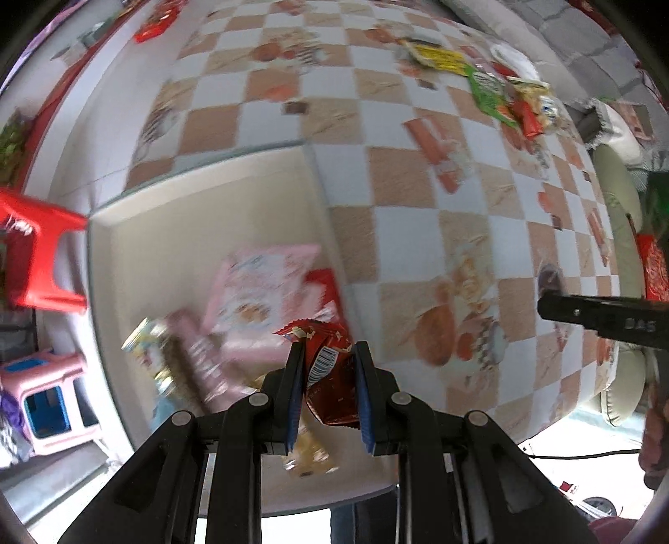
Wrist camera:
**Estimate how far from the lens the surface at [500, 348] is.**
20.9 centimetres

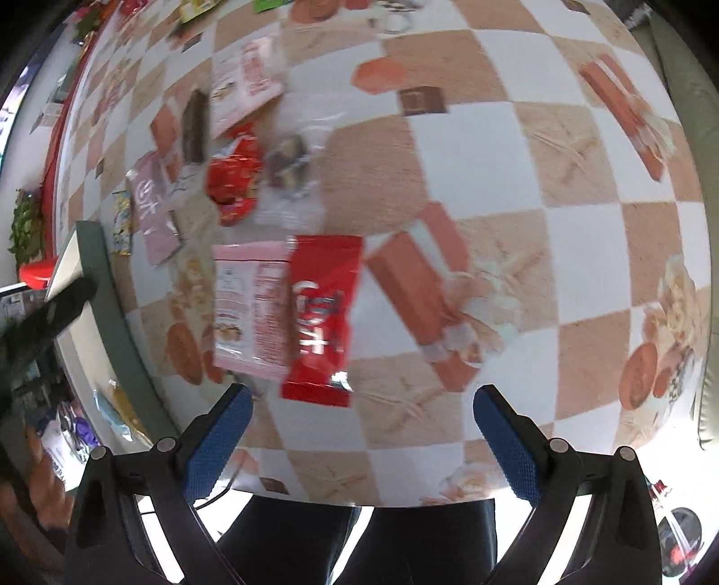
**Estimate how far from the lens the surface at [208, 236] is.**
18.8 centimetres

